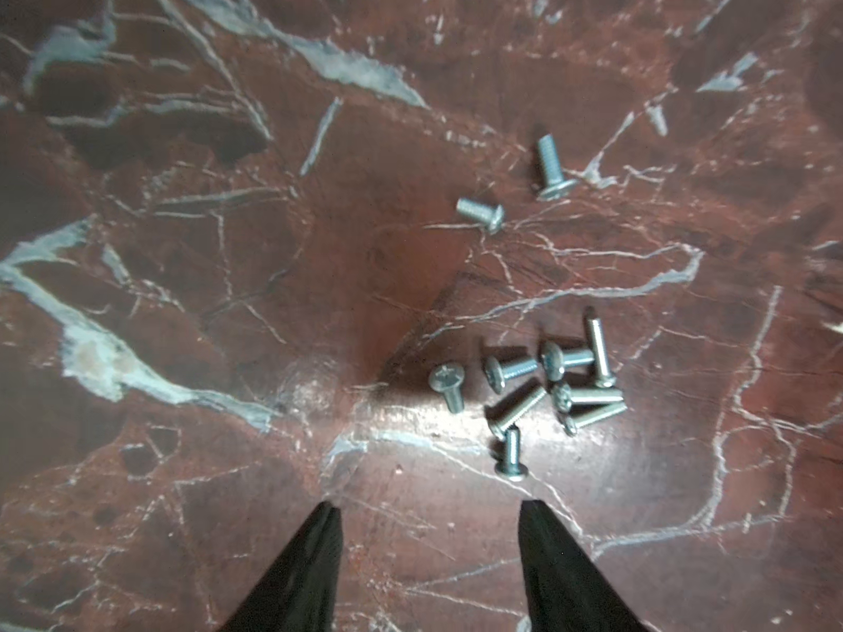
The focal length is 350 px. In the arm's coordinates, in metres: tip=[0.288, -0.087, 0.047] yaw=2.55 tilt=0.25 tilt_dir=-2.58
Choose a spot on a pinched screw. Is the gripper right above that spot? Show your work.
Pinched screw: pixel (565, 396)
Where the gripper would land: (421, 445)
Offset right in the picture ≈ 0.047 m
Offset up in the picture ≈ 0.020 m
Picture right, in the arm's axes = (cos(yaw), sin(yaw)) = (cos(2.55), sin(2.55)) = (-0.830, 0.558)
Picture up, in the arm's axes = (-sin(yaw), cos(yaw)) = (-0.558, -0.830)
Move = offset right × picture right + offset up × picture up = 0.047 × (-0.830, 0.558) + 0.020 × (-0.558, -0.830) = (-0.050, 0.010) m
New position = tip + move = (0.288, -0.087) + (-0.050, 0.010) = (0.238, -0.077) m
Length of the move = √((-0.050)² + 0.010²) = 0.051 m
Lined up (within 0.02 m)? 0.051 ≥ 0.02, so no
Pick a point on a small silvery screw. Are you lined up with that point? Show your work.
Small silvery screw: pixel (446, 380)
Where the gripper would land: (421, 445)
Offset right in the picture ≈ 0.008 m
Offset up in the picture ≈ 0.026 m
Picture right, in the arm's axes = (cos(yaw), sin(yaw)) = (cos(2.55), sin(2.55)) = (-0.830, 0.558)
Picture up, in the arm's axes = (-sin(yaw), cos(yaw)) = (-0.558, -0.830)
Move = offset right × picture right + offset up × picture up = 0.008 × (-0.830, 0.558) + 0.026 × (-0.558, -0.830) = (-0.021, -0.017) m
New position = tip + move = (0.288, -0.087) + (-0.021, -0.017) = (0.267, -0.104) m
Length of the move = √((-0.021)² + (-0.017)²) = 0.027 m
Lined up (within 0.02 m)? 0.027 ≥ 0.02, so no
